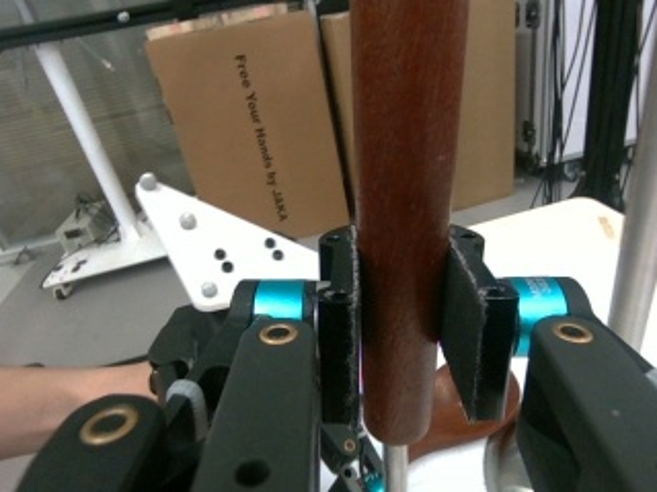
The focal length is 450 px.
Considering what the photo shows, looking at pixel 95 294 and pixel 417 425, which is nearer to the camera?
pixel 417 425

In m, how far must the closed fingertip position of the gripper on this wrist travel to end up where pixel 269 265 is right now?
0.08

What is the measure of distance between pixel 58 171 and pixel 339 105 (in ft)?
5.49

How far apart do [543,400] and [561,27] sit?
1355mm

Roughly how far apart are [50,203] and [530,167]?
8.503 feet

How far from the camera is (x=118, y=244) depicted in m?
2.20

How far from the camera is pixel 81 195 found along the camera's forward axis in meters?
2.44

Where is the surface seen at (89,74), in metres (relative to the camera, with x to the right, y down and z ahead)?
(-1.231, -0.886, 2.354)

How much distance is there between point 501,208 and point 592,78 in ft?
2.77

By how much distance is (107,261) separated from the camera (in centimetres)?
207.3

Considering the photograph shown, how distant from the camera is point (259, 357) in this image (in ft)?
0.21

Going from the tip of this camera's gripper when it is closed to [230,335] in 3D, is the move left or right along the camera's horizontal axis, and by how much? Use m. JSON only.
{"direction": "left", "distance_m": 0.031}

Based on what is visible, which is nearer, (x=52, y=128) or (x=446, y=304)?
(x=446, y=304)

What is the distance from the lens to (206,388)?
7.1 centimetres

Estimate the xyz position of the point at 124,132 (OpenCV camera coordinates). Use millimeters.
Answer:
(-1121, -629, 2509)

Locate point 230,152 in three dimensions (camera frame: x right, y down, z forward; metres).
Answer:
(-0.396, -0.383, 1.848)

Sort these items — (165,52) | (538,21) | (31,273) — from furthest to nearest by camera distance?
(31,273) → (538,21) → (165,52)

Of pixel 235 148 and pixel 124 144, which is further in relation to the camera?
pixel 124 144

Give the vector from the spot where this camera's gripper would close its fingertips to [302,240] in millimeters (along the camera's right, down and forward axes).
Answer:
(-127, -30, 1917)

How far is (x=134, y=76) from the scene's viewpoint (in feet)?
7.85

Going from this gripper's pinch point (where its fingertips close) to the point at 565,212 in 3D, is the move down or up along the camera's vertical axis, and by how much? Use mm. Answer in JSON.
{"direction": "up", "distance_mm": 55}

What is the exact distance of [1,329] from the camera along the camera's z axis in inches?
75.23

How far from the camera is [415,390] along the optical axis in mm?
115

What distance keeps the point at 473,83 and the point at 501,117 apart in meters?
0.22

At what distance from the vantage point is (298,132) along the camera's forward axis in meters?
1.85

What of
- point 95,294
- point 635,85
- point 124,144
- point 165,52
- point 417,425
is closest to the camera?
point 417,425

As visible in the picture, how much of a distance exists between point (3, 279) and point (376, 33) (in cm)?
280.9
